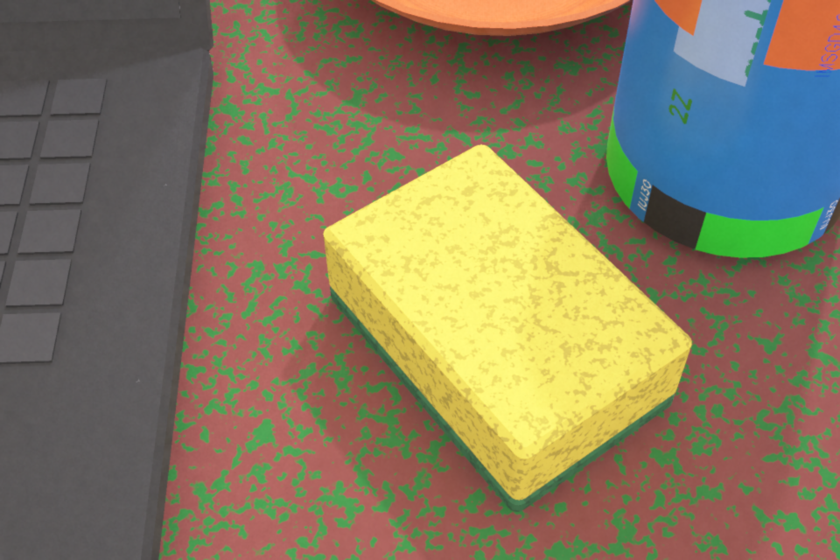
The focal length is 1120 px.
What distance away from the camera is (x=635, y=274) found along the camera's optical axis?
0.34m

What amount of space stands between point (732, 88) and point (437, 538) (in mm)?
137

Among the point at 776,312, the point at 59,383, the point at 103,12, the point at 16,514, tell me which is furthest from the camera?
the point at 103,12

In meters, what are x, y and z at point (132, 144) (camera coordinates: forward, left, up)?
(0.354, 0.091, 0.043)

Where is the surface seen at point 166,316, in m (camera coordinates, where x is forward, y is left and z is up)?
(0.315, 0.071, -0.010)

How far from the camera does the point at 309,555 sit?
284 millimetres

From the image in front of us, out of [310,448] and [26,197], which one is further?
[26,197]

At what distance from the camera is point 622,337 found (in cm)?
28.5

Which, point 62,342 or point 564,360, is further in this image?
point 62,342

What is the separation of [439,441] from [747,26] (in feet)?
0.43

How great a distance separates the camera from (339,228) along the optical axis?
0.31 meters

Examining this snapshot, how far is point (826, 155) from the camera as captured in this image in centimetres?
30.1

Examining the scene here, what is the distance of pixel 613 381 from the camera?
27.7 cm

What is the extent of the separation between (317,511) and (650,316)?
0.10 metres

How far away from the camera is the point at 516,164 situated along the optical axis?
1.196 ft

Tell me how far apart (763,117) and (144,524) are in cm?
18.7

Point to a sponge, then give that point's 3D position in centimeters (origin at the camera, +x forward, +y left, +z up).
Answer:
[504, 323], at (28.8, -2.2, -1.1)

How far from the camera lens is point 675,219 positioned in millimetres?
330
